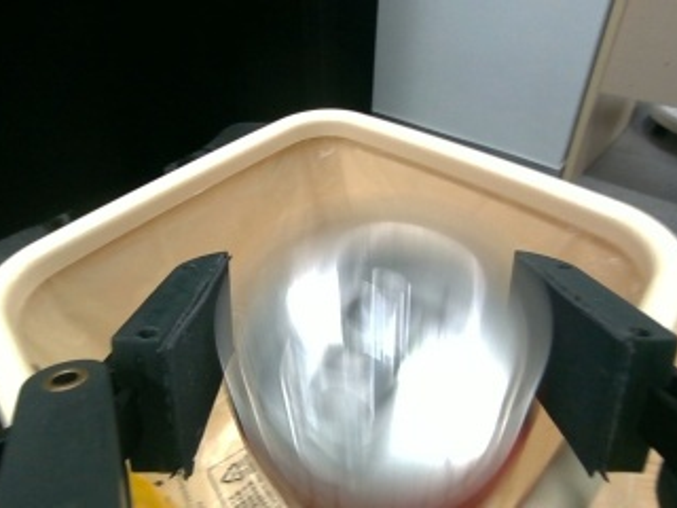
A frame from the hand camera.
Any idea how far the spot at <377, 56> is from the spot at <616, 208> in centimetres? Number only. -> 177.4
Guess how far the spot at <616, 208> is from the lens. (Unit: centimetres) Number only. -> 14.1
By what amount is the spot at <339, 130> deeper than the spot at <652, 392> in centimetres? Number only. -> 13.7
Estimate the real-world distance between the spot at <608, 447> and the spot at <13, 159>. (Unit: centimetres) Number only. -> 137.7
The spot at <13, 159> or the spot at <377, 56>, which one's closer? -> spot at <13, 159>
